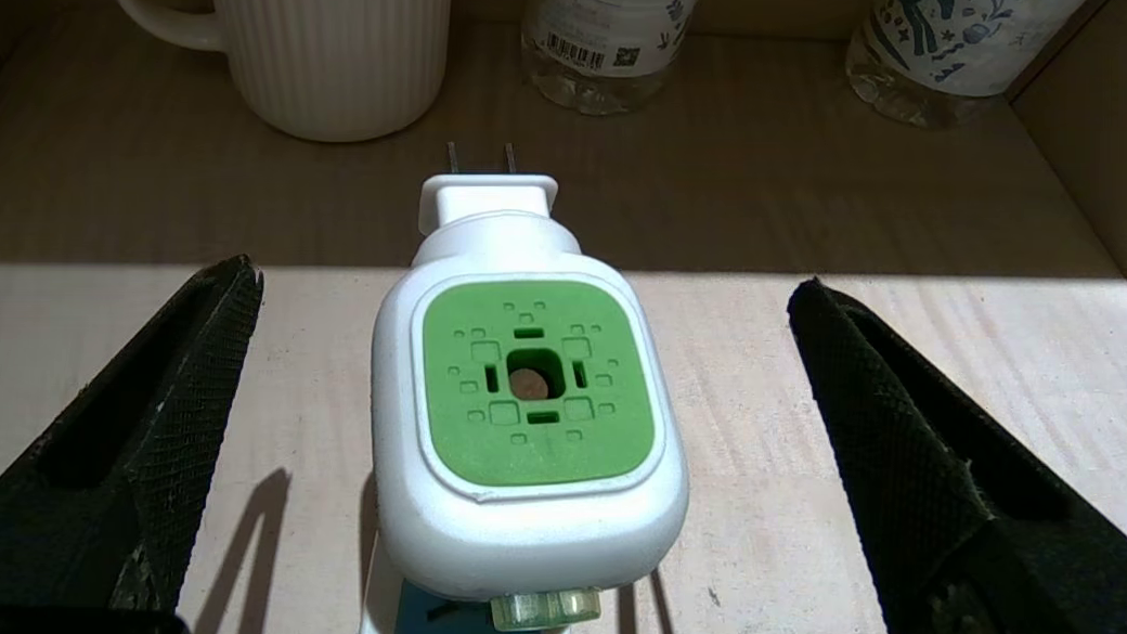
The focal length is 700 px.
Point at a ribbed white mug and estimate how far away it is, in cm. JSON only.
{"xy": [337, 21], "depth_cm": 25.1}
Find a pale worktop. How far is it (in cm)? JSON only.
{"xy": [769, 473], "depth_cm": 23.2}
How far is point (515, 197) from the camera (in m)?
0.146
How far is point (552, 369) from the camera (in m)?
0.119
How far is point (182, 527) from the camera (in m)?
0.088
